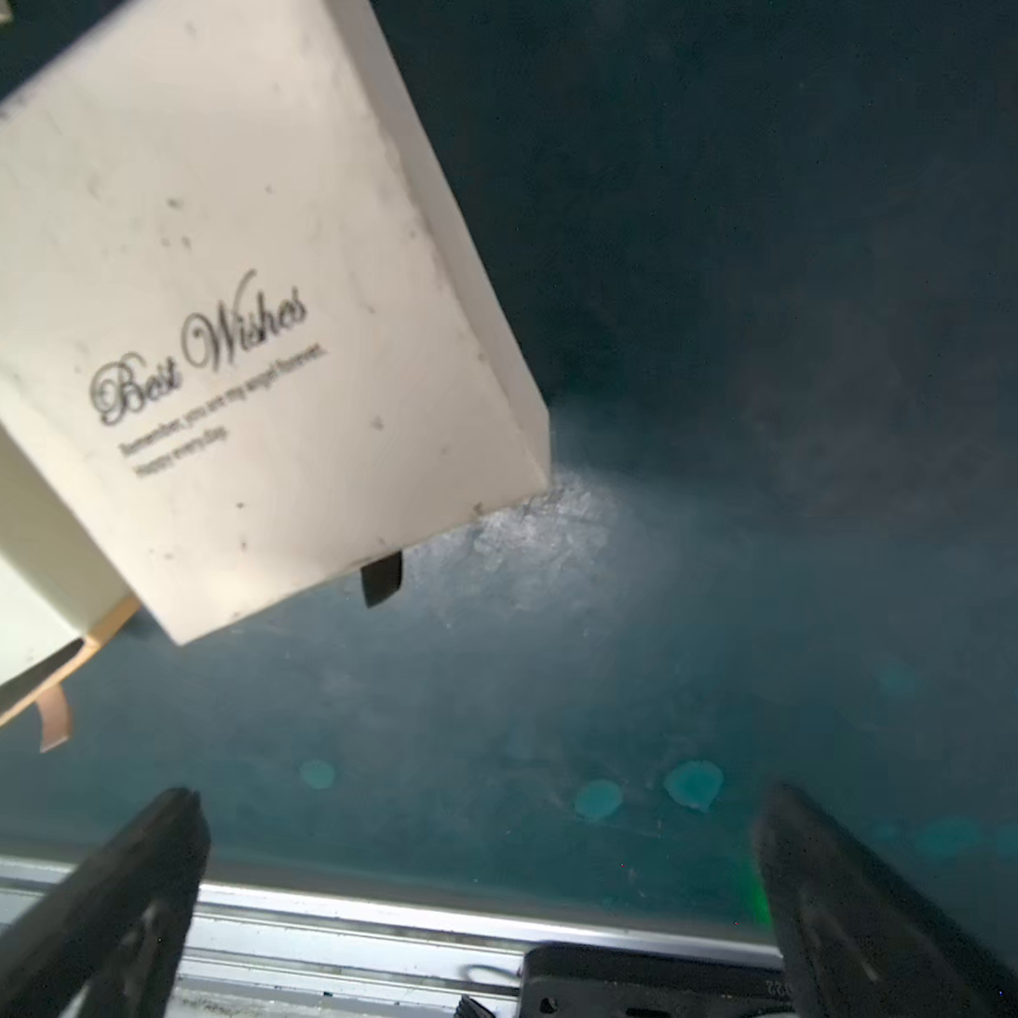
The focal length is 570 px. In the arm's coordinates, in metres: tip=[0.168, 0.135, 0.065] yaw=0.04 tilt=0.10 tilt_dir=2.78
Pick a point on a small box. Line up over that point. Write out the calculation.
Small box: pixel (203, 353)
Spot straight below the gripper: (481, 613)
Offset right in the picture ≈ -0.037 m
Offset up in the picture ≈ 0.070 m
Picture right, in the arm's axes = (cos(yaw), sin(yaw)) = (cos(0.04), sin(0.04)) = (0.999, 0.040)
Picture up, in the arm's axes = (-sin(yaw), cos(yaw)) = (-0.040, 0.999)
Move = offset right * picture right + offset up * picture up = -0.037 * (0.999, 0.040) + 0.070 * (-0.040, 0.999) = (-0.040, 0.068) m
Goal = tip + move = (0.168, 0.135) + (-0.040, 0.068) = (0.128, 0.203) m
Length of the move = sqrt((-0.040)^2 + 0.068^2) = 0.079 m
Lined up before the move (within 0.02 m)? 0.079 >= 0.02, so no
